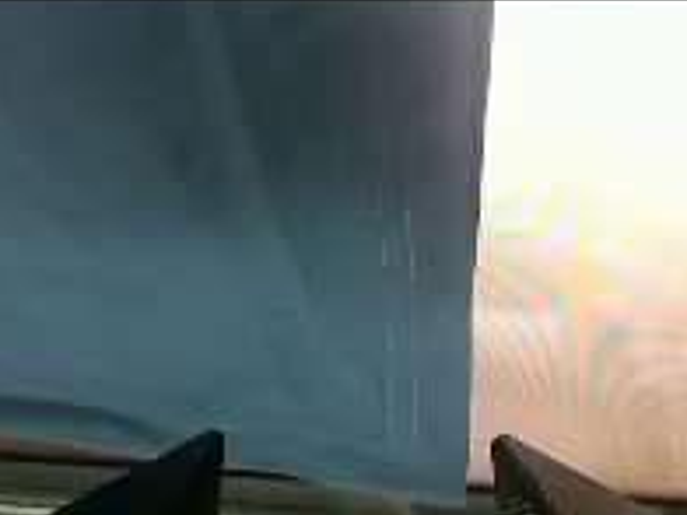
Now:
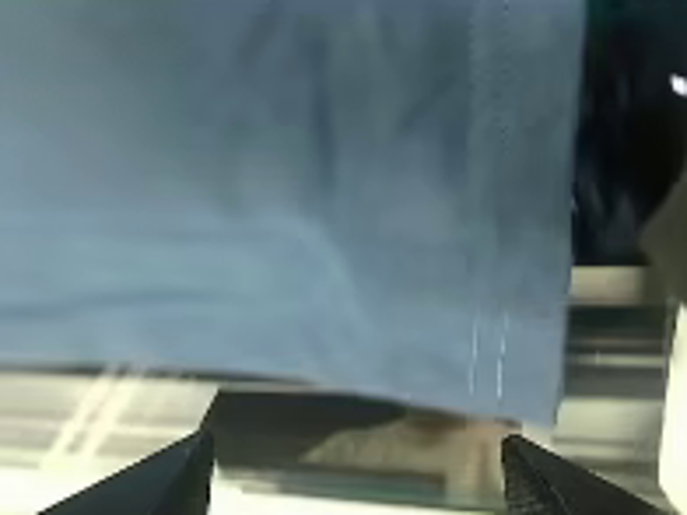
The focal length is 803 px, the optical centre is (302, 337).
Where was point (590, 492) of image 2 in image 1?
on the gripper
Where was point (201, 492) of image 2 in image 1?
on the gripper
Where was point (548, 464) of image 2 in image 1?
on the gripper
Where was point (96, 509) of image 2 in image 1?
on the gripper
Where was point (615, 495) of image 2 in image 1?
on the gripper
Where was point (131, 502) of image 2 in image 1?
on the gripper
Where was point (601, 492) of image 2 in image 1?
on the gripper
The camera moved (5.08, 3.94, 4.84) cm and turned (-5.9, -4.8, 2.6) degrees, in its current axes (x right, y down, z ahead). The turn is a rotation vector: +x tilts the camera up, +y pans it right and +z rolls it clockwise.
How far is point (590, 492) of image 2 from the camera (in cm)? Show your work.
Match in image 1: it moves with the camera, so can't triangulate
Depth by eye ≈ 13.5 cm
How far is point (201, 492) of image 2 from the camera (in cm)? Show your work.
Match in image 1: it moves with the camera, so can't triangulate
Depth by eye ≈ 15.6 cm
